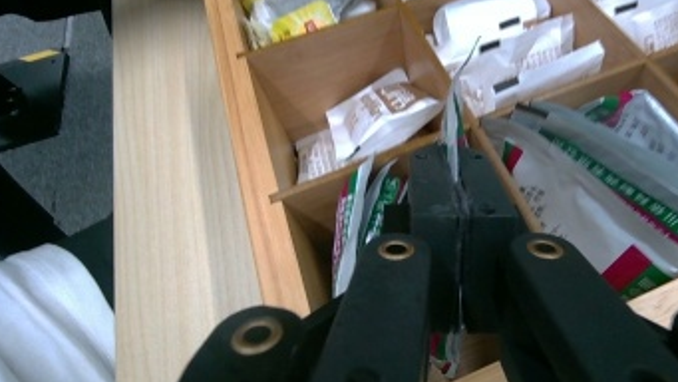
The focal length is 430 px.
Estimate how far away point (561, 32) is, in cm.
18.6
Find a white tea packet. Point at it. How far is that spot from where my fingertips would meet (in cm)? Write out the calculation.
Where the fingertips would meet: at (440, 176), depth ≈ 11.2 cm
White tea packet: at (382, 116), depth ≈ 17.1 cm
Ahead = object depth − fingertip depth = 17.1 − 11.2 = 5.9 cm
Right of the fingertips ≈ -1.8 cm
Down from the fingertips ≈ -2.0 cm
Total distance = √(ahead² + right² + down²) = √(5.9² + (-1.8)² + (-2.0)²) = 6.5 cm
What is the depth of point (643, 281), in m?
0.126
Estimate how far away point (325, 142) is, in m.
0.202
